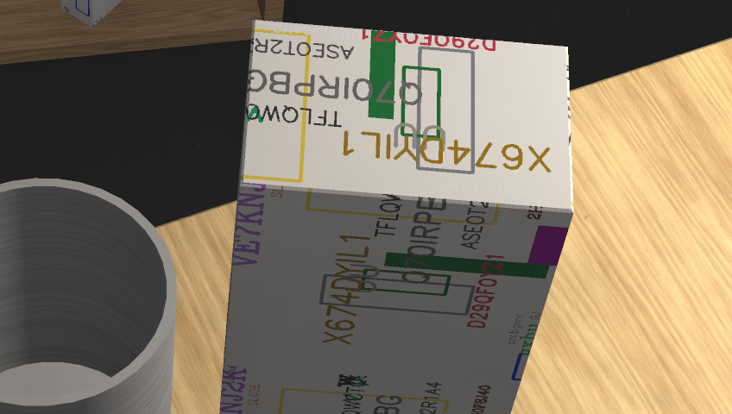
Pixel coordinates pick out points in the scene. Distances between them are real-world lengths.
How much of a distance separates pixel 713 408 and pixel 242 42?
4.214 feet

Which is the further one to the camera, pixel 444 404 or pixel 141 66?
pixel 141 66

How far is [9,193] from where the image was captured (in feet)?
2.149

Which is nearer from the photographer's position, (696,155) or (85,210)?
(85,210)

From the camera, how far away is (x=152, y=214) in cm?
188.2

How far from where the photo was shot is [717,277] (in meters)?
0.795

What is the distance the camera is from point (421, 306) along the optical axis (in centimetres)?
65.1

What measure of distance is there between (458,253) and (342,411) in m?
0.102

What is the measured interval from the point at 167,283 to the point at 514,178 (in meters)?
0.110

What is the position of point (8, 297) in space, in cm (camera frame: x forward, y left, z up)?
(70.2, 11.8, -3.0)

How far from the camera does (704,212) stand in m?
0.812

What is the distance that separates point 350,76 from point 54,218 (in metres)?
0.111

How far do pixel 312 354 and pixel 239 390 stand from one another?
3.4 cm

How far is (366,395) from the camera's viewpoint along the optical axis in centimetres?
69.6

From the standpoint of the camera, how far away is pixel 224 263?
77.7 cm

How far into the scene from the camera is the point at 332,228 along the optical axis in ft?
2.029

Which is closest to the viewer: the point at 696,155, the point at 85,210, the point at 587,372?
the point at 85,210

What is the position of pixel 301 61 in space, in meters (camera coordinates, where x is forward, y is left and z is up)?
(0.629, 0.019, 0.043)

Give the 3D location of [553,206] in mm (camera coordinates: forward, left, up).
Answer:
(608, -54, 0)

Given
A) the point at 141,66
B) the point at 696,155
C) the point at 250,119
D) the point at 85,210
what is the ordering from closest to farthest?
the point at 250,119 < the point at 85,210 < the point at 696,155 < the point at 141,66

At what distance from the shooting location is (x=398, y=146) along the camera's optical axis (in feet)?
2.018

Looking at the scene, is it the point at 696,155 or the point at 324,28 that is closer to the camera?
the point at 324,28

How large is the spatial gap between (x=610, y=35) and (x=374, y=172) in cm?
147.2
